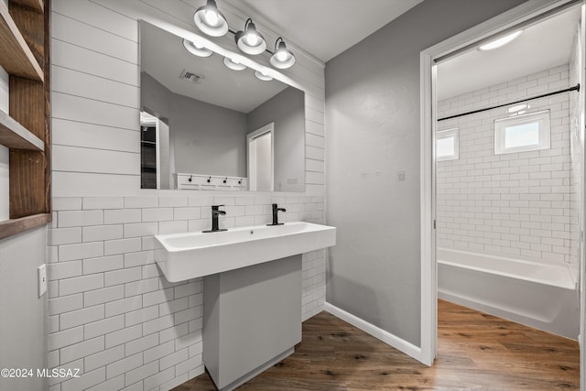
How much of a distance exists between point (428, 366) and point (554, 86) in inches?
132

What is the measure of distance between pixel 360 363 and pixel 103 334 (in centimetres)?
169

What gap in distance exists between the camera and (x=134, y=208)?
1319 millimetres

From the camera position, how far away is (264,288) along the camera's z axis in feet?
5.11

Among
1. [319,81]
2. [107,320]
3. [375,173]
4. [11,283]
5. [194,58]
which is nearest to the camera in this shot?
[11,283]

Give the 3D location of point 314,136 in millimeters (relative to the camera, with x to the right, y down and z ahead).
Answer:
(229, -624, 2377)

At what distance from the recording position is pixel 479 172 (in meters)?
3.19

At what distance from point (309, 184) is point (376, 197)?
0.68m

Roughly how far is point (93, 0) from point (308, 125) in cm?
170

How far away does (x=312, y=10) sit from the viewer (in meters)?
1.78

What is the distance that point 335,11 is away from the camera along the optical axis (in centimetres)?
179

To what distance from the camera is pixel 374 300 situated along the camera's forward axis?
2.03m

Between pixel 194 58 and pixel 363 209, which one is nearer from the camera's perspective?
pixel 194 58

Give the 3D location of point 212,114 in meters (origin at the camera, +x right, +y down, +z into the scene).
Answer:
(-0.63, -0.63, 1.75)

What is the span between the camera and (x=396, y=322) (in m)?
1.86

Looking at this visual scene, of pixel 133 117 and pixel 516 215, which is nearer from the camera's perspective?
pixel 133 117

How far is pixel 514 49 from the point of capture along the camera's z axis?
2.25m

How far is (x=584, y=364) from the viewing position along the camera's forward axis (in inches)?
43.4

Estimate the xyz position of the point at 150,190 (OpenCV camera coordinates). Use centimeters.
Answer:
(-89, -3, 139)

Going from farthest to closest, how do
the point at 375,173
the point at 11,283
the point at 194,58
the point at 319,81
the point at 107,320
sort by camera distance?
the point at 319,81, the point at 375,173, the point at 194,58, the point at 107,320, the point at 11,283

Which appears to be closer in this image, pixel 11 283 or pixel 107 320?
pixel 11 283

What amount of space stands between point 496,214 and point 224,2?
3927mm

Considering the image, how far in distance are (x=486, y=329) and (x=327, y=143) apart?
7.81ft
